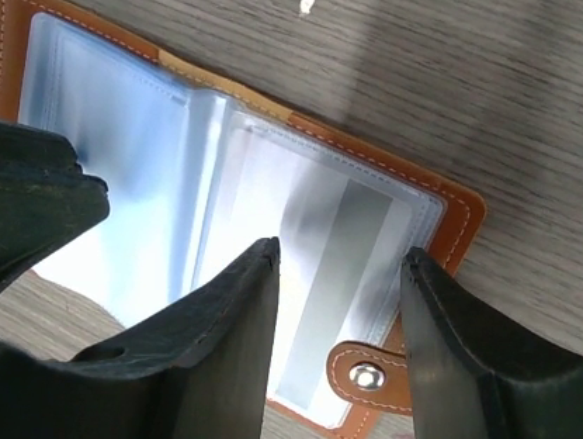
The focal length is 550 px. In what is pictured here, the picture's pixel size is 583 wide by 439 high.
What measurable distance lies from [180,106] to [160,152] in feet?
0.06

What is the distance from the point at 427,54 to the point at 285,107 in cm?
4.2

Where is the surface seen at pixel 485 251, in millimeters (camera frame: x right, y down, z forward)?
(52, 8, 143)

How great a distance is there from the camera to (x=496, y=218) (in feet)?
0.45

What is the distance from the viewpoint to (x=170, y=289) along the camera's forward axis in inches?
7.49

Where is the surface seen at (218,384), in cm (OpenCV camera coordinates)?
(-1.1, 2.4, 8.4)

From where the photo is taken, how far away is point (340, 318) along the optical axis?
6.52 inches

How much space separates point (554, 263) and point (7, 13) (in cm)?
17.5

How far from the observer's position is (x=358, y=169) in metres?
0.15

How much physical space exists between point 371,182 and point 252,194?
3.5 centimetres

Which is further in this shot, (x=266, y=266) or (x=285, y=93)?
(x=285, y=93)

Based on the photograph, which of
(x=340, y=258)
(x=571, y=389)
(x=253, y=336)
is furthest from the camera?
(x=340, y=258)

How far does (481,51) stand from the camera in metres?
0.12

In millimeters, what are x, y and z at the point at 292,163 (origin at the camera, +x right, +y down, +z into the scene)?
(1, -15, 151)

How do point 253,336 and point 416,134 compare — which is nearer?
point 253,336

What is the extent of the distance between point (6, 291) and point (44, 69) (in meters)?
0.11

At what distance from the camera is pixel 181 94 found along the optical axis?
153 millimetres

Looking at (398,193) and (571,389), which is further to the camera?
(398,193)

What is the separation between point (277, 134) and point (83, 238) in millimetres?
88

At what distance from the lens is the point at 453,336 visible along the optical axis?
3.30 inches

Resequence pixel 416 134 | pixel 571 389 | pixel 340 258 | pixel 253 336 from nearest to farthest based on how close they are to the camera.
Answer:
pixel 571 389 < pixel 253 336 < pixel 416 134 < pixel 340 258

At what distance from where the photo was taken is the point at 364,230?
153 mm

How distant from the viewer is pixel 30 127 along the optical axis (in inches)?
6.72
